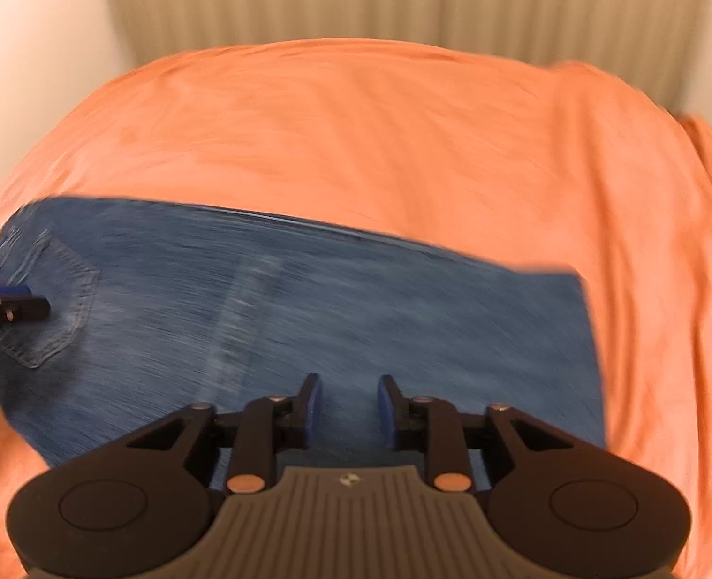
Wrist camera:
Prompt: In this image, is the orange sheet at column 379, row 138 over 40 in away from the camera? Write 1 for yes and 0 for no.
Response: 0

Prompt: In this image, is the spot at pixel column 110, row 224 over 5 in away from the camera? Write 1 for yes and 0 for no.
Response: 1

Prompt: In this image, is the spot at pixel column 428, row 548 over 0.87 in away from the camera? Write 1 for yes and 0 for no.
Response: 1

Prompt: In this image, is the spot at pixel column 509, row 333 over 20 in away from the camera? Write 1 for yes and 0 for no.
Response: 0

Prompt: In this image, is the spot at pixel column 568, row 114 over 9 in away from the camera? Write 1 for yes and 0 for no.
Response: 1

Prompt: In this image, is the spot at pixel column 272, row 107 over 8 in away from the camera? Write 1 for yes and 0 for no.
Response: 1

